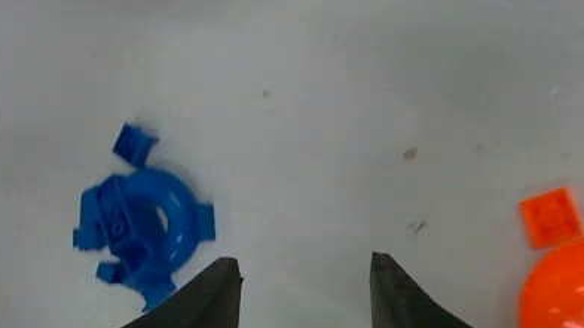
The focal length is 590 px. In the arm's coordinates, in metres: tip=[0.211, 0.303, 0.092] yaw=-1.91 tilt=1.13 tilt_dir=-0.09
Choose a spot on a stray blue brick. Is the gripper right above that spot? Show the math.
Stray blue brick: pixel (119, 218)
Where the gripper would land: (404, 279)
Gap right in the picture ~ -0.119 m
Gap up in the picture ~ 0.029 m
Picture right, in the arm's axes = (cos(yaw), sin(yaw)) = (cos(-1.91), sin(-1.91)) = (-0.333, -0.943)
Picture up, in the arm's axes = (-sin(yaw), cos(yaw)) = (0.943, -0.333)
Move = gap right * picture right + gap up * picture up = -0.119 * (-0.333, -0.943) + 0.029 * (0.943, -0.333) = (0.067, 0.103) m
Goal = tip + move = (0.211, 0.303) + (0.067, 0.103) = (0.278, 0.406) m
Length of the move = sqrt(0.067**2 + 0.103**2) = 0.123 m
Lined up (within 0.02 m)? 0.123 >= 0.02, so no
